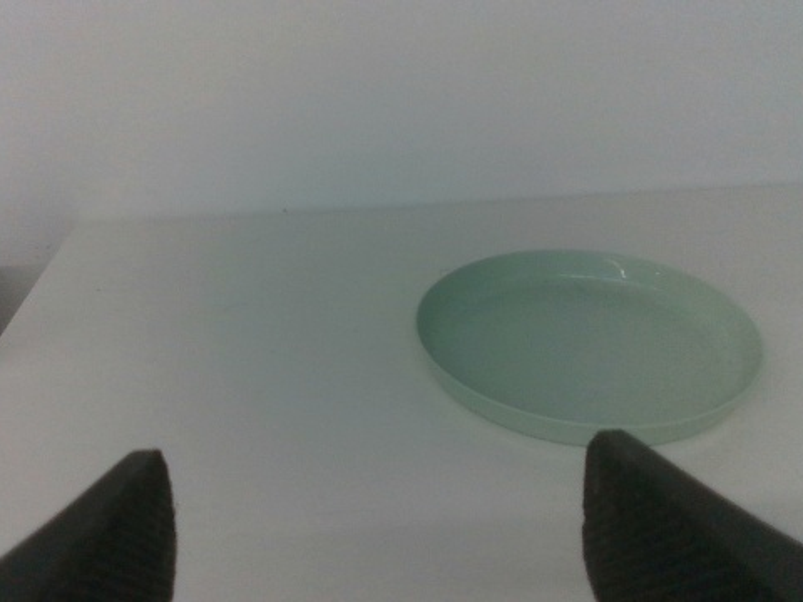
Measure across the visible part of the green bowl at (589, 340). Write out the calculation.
True size ≈ 17.9 cm
Edges: (424, 347), (762, 347)
Apparent size = 762 - 424 = 338 px
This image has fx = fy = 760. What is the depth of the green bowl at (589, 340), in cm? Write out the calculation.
Depth = focal length * true size / apparent size = 760 * 17.9 / 338 = 40.2 cm
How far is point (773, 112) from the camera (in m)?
0.603
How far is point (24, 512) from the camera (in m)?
0.341
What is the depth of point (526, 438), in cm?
36.9
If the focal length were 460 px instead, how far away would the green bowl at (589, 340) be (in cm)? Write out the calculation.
Depth = focal length * true size / apparent size = 460 * 17.9 / 338 = 24.4 cm
